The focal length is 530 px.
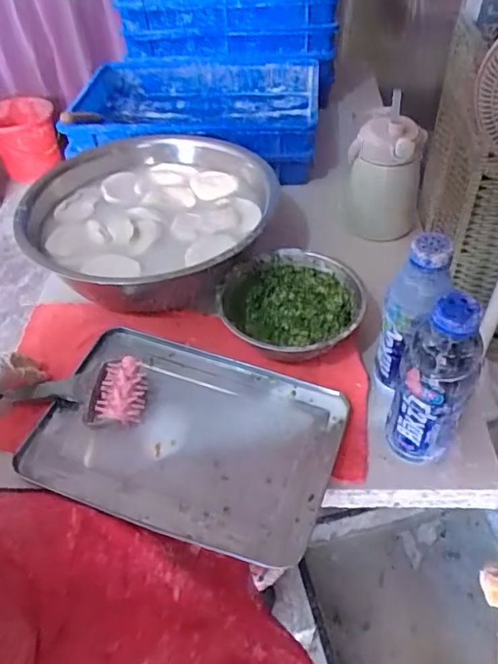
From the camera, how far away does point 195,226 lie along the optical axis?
814mm

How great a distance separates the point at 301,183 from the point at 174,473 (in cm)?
63.9

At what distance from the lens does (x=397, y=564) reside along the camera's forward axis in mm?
789

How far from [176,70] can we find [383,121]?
597 mm

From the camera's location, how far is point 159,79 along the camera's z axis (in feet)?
3.896

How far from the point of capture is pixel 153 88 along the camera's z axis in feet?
3.927

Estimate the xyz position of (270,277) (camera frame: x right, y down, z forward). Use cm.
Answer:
(3.0, -7.8, 75.8)

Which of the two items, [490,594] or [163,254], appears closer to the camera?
[490,594]

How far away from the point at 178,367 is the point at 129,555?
0.247 metres

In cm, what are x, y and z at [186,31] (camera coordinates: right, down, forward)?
(-13.5, -64.4, 114.0)

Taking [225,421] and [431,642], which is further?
[431,642]

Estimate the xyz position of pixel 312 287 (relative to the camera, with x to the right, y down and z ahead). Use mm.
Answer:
(87, -61, 730)

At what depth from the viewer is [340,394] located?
65.2 cm

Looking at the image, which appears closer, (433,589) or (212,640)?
(212,640)

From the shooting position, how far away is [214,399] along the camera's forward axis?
2.186 feet

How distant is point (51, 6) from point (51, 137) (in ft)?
1.877

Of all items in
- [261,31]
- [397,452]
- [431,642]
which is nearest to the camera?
[397,452]

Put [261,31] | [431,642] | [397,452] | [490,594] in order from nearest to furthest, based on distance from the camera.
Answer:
[490,594]
[397,452]
[431,642]
[261,31]

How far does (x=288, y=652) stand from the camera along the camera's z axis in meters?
0.526

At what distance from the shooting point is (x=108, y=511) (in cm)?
55.9

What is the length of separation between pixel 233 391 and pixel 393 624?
1.323ft

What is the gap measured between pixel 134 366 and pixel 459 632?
22.22 inches

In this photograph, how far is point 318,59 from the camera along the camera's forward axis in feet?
3.722
